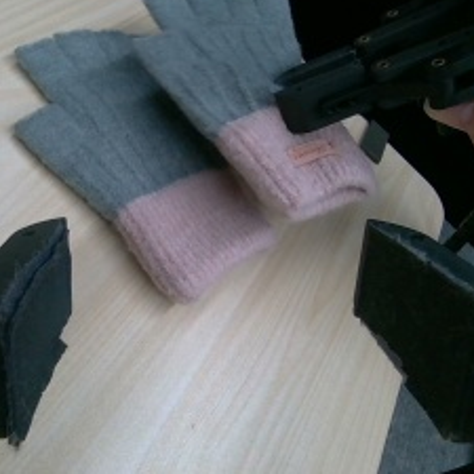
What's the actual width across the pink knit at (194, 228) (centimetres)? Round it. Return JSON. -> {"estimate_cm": 5}
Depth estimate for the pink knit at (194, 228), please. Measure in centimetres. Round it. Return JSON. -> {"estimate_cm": 22}
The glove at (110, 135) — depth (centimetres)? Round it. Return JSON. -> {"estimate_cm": 23}
